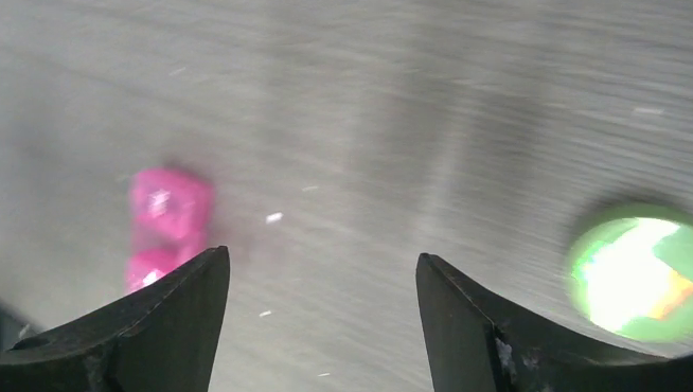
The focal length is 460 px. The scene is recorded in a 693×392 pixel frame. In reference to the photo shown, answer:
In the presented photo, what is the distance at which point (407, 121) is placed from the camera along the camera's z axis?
206mm

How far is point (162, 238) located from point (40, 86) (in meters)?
0.13

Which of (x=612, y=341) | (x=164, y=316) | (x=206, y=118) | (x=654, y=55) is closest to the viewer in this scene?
(x=164, y=316)

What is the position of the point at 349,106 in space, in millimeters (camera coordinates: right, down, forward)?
(1, -42, 215)

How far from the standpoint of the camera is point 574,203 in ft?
0.61

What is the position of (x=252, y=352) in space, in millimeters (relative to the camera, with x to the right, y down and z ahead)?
(-59, 98, 282)

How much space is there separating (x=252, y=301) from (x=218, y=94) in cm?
12.1

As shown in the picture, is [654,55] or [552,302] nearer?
[654,55]

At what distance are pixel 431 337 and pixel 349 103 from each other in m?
0.12

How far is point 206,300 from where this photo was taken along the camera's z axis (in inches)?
4.84

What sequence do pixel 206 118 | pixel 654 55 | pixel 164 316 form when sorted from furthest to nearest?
pixel 206 118
pixel 654 55
pixel 164 316

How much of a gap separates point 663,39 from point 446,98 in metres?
0.08

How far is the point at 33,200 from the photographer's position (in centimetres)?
33.4

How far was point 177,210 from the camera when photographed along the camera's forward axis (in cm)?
24.8

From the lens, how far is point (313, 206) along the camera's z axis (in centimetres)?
23.7

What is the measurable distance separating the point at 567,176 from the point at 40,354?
0.18 metres

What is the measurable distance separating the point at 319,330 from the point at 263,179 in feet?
0.30

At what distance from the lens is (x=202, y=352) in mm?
120

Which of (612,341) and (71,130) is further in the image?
(71,130)

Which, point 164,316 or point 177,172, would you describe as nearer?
point 164,316

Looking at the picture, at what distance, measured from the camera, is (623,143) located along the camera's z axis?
0.575 feet

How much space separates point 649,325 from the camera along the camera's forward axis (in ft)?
0.56

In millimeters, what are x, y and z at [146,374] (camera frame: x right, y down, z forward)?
(-38, 34, 84)
